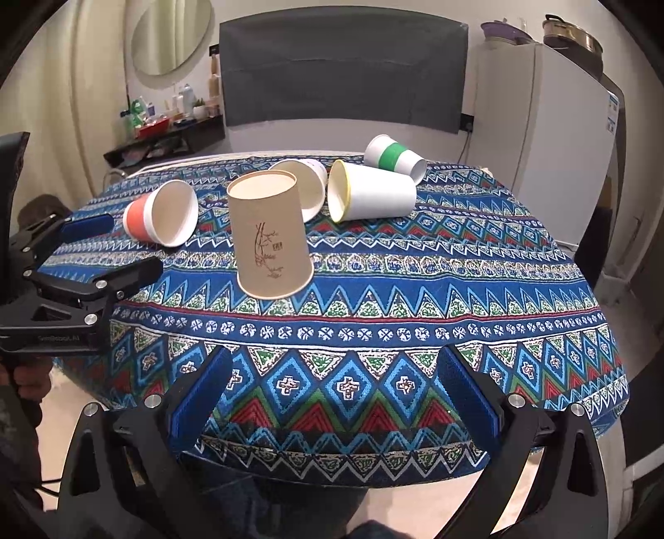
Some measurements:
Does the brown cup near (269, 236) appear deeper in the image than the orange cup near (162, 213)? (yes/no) No.
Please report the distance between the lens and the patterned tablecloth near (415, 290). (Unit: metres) 0.215 metres.
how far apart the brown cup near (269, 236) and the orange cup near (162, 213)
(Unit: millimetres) 164 millimetres.
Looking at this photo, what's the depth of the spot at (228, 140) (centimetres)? 113.8 centimetres.
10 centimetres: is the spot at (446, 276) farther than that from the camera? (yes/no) Yes.
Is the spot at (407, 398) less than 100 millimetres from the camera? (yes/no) No.
